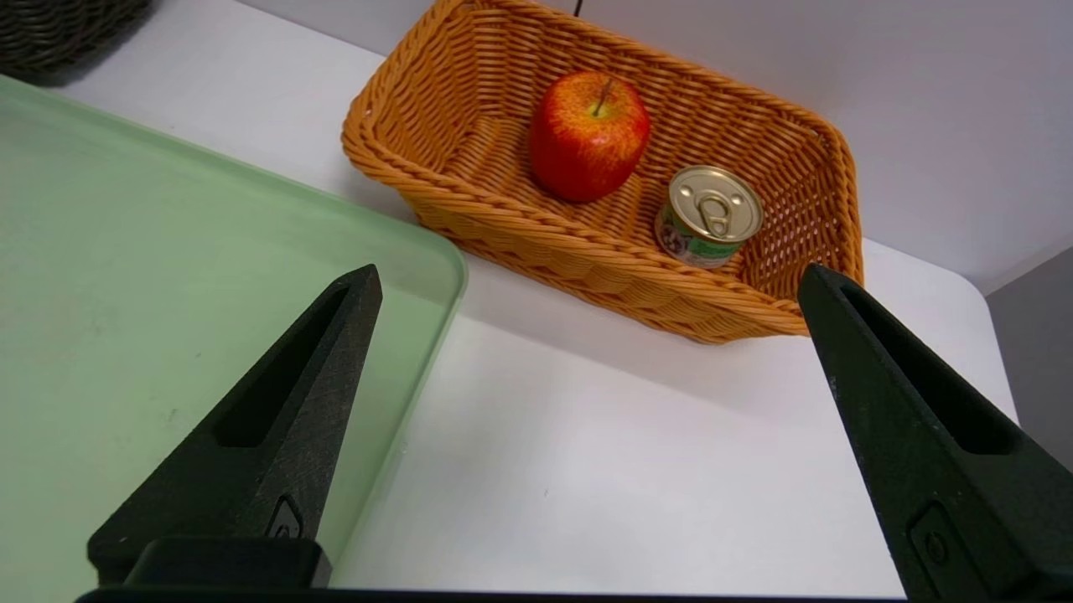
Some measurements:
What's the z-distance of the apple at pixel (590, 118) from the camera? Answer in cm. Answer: 33.8
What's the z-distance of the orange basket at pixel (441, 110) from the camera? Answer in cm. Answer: 36.8
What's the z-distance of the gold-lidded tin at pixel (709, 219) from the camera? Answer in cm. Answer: 35.9
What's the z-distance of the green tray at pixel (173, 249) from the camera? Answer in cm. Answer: 31.1
